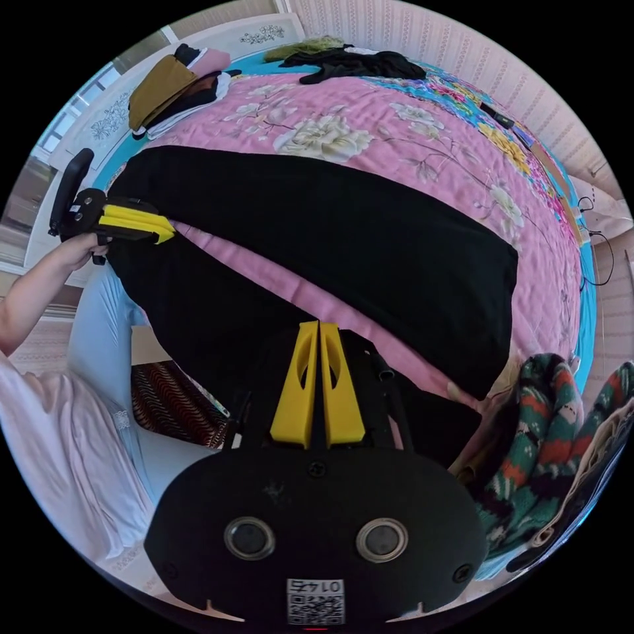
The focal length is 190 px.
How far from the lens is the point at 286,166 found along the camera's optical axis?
0.233 metres

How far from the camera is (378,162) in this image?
222 mm

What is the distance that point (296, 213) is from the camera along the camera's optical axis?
223 millimetres

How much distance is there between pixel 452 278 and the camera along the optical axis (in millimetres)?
204

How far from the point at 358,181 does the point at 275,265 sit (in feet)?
0.571

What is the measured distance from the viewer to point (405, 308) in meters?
0.206

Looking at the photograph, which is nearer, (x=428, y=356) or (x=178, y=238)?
(x=428, y=356)

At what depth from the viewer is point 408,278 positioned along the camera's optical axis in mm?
208

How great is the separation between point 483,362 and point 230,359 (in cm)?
34.5

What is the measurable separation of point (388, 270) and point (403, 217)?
85mm

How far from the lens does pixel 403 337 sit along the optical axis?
0.674ft

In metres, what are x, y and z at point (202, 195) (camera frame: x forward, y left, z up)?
(0.242, 0.207, 0.226)

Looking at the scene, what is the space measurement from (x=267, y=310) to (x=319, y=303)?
0.065 m

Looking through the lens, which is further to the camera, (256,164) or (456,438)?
(256,164)

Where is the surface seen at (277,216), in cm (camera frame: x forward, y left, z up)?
(22.5, 5.8, 14.7)

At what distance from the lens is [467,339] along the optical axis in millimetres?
198

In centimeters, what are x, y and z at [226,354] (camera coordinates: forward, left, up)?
(22.5, 12.2, -3.9)

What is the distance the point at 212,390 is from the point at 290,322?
154 millimetres

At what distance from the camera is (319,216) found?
22.0 cm

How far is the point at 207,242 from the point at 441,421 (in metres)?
0.426

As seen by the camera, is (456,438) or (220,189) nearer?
(456,438)
